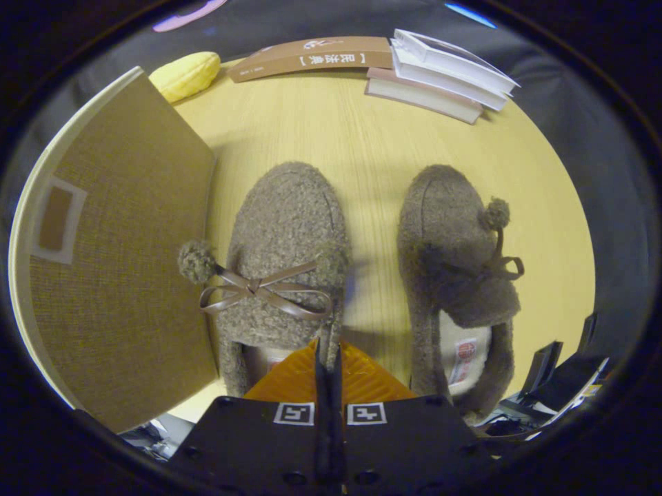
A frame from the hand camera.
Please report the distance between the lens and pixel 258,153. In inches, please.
8.6in

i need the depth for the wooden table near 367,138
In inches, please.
8.9in

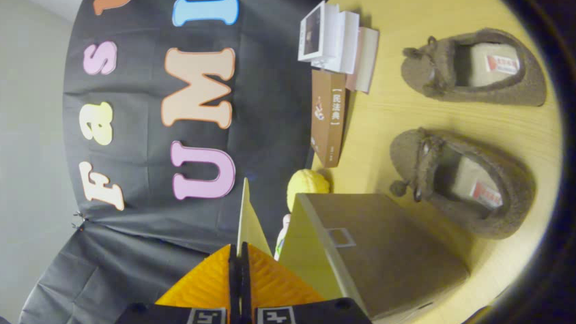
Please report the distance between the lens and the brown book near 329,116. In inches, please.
21.3in

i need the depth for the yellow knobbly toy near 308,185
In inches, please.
24.0in

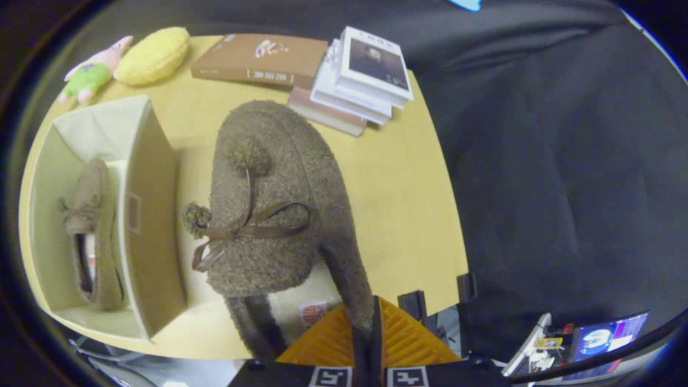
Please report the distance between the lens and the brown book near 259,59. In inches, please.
15.5in

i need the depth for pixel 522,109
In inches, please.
27.5in

